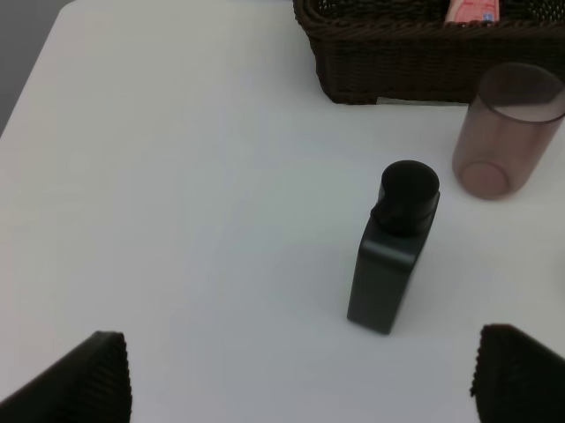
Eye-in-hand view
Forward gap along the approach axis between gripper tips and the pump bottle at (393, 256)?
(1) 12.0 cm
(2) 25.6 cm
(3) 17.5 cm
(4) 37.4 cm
(3) 17.5 cm
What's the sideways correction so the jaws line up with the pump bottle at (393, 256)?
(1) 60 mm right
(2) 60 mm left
(1) 60 mm right
